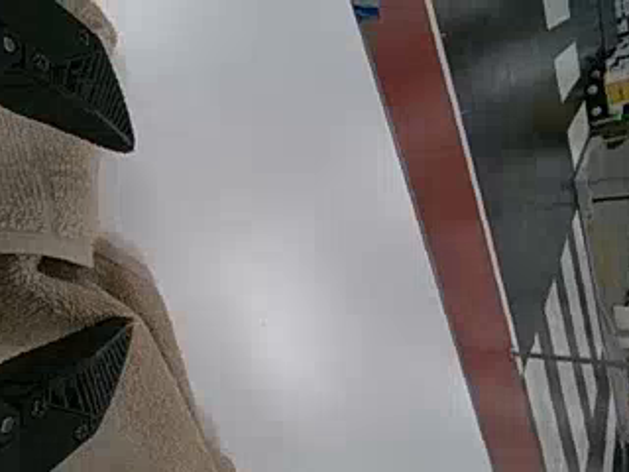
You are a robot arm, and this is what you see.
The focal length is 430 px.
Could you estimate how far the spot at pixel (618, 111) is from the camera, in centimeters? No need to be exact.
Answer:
742 cm
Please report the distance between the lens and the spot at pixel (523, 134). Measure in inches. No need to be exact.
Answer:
164 in
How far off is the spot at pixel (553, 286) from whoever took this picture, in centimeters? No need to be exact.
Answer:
448 cm
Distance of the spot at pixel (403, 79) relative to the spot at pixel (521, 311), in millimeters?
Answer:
2279 mm
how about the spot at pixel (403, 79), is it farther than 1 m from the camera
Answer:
Yes
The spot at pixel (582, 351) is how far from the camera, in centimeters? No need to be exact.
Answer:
524 cm
